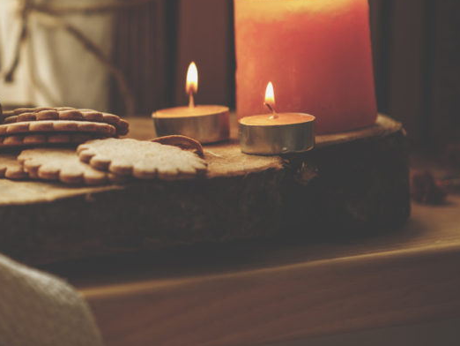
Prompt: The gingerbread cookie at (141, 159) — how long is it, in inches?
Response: ~2.4 inches

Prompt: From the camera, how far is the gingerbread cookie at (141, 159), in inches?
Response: ~28.5 inches

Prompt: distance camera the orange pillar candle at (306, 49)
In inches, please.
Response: ~30.9 inches

